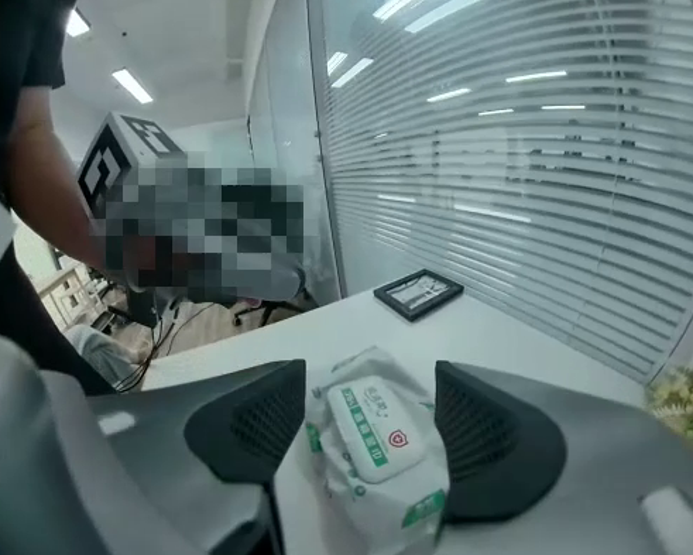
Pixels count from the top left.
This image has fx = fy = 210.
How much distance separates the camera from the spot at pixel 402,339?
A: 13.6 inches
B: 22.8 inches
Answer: A
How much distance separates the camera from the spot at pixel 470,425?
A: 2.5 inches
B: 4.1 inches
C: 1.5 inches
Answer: A
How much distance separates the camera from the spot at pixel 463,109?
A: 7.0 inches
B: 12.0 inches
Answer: B
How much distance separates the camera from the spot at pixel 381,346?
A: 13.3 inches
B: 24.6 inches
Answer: A
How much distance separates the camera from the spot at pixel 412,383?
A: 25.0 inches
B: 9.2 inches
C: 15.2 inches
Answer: B
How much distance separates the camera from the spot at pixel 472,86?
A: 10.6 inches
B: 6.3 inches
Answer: A
